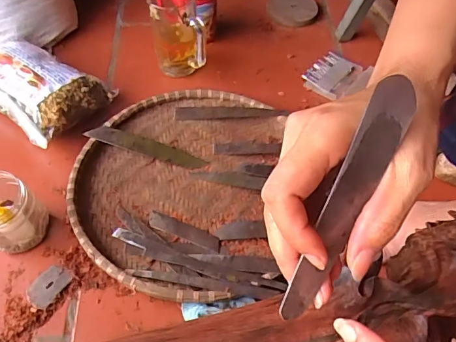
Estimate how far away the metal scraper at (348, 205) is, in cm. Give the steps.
Opposite edges: (405, 77), (298, 317)
Actual size ≈ 13.2 cm
Size in pixels = sqrt((405 - 298)^2 + (317 - 77)^2) = 263 px
Focal length ≈ 410 px
Depth = focal length * actual size / size in pixels = 410 * 13.2 / 263 = 20.6 cm
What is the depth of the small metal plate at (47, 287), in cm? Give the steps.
Opposite edges: (66, 268), (32, 308)
Actual size ≈ 6.3 cm
Size in pixels = sqrt((66 - 32)^2 + (308 - 268)^2) = 52 px
Depth = focal length * actual size / size in pixels = 410 * 6.3 / 52 = 49.7 cm
